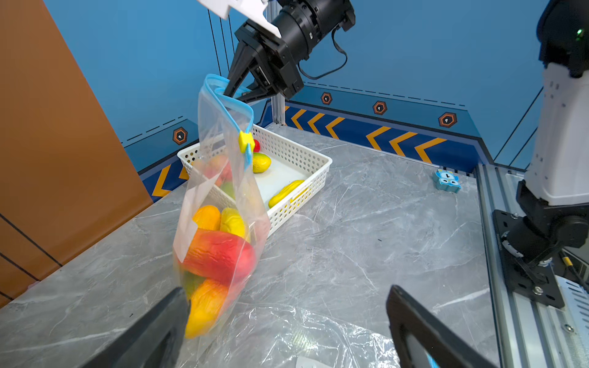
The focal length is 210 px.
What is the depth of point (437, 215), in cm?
48.2
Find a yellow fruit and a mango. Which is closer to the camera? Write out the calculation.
Yellow fruit: at (260, 164), depth ≈ 58.7 cm
Mango: at (207, 299), depth ≈ 26.1 cm
Compare the depths: 26.1 < 58.7
Answer: mango
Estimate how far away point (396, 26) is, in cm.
57.1
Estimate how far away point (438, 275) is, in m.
0.376
